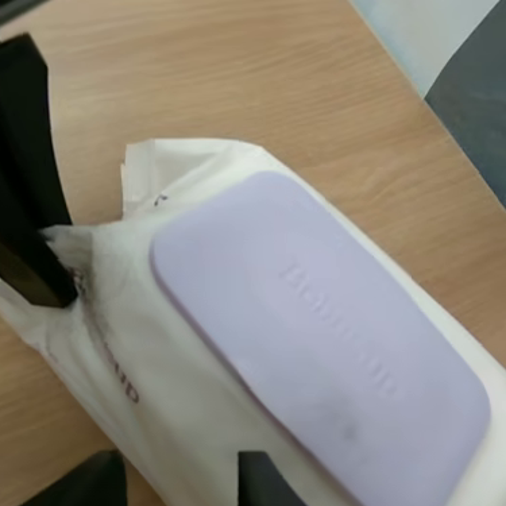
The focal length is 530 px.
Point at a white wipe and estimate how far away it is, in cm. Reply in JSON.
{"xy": [126, 354], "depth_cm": 16.0}
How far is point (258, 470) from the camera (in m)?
0.103
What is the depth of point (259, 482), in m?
0.096
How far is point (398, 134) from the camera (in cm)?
32.1
